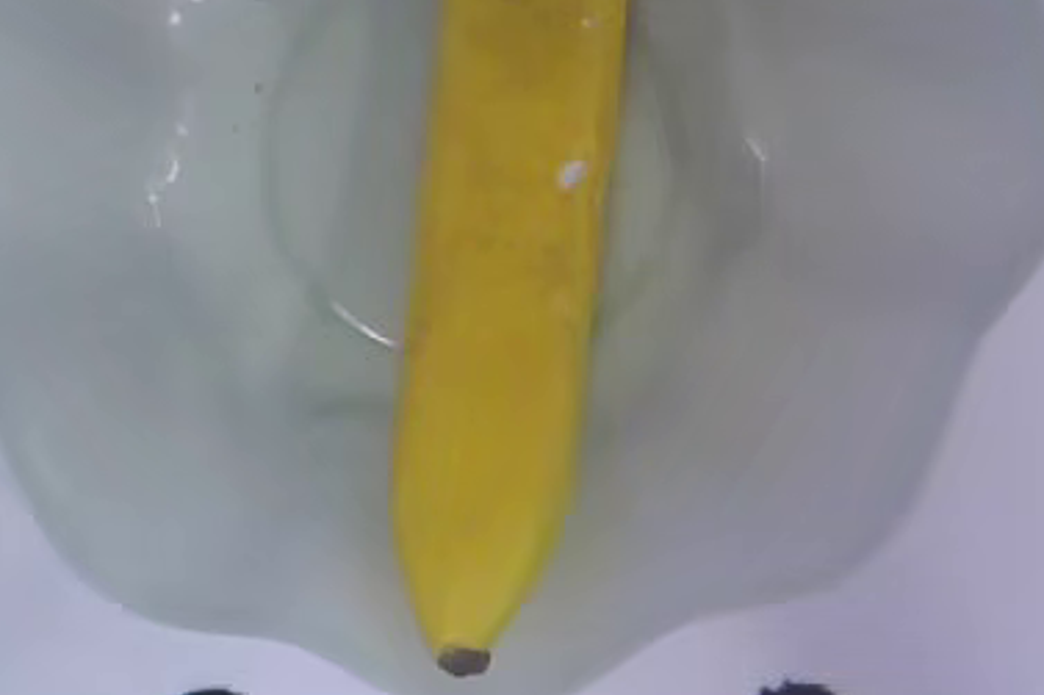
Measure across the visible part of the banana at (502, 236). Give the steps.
Physical size ≈ 3.6 cm
Opposite edges: (417, 228), (602, 246)
Size in pixels = √((602 - 417)² + (246 - 228)²) = 186 px
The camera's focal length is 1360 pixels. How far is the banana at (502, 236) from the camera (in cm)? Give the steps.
Depth = focal length · physical size / size in pixels = 1360 · 3.6 / 186 = 26.3 cm
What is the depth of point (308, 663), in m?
0.298
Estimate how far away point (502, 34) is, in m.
0.258
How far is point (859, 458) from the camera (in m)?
0.295
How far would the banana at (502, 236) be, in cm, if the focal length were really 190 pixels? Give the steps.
Depth = focal length · physical size / size in pixels = 190 · 3.6 / 186 = 3.7 cm
